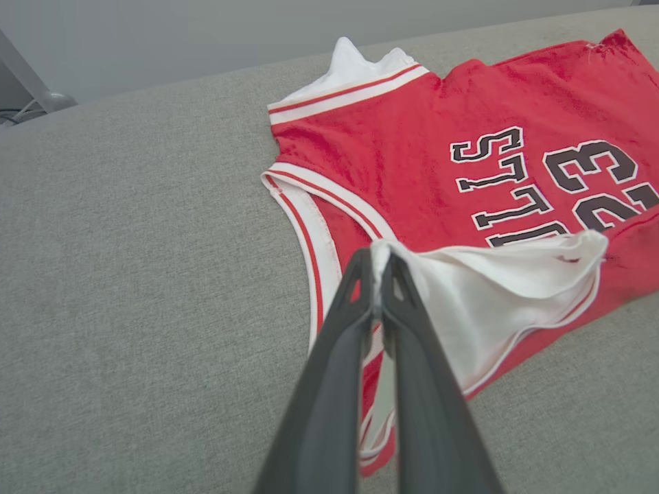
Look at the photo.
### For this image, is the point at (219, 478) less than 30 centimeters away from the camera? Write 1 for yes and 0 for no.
1

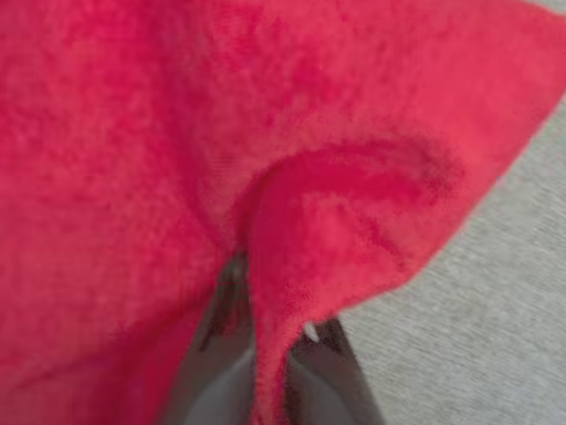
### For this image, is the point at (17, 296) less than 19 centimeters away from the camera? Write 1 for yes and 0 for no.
1

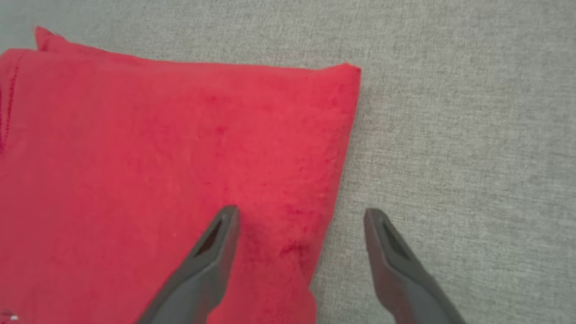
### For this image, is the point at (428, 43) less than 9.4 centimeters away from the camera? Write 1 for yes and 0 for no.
0

